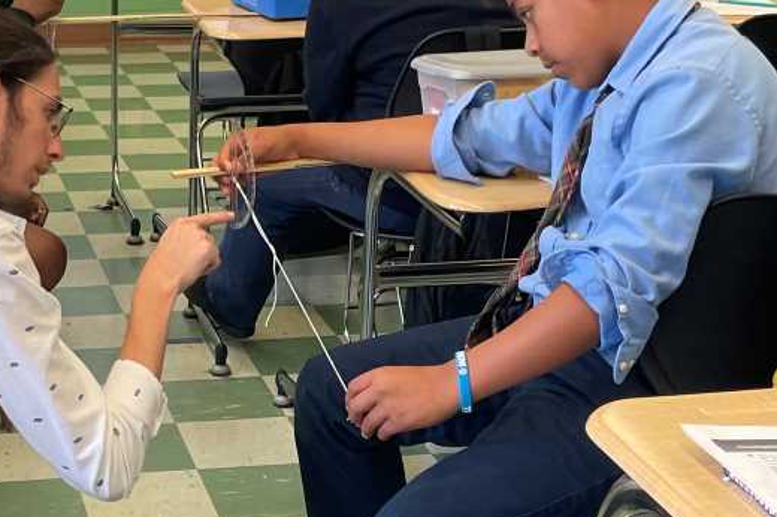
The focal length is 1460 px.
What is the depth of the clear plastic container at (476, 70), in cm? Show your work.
Edge pixels: (420, 100), (549, 71)
Actual size ~ 21.9 cm
Size in the image = sqrt((549 - 420)**2 + (100 - 71)**2) = 132 px
Distance = focal length * actual size / size in the image = 1460 * 21.9 / 132 = 242.2 cm
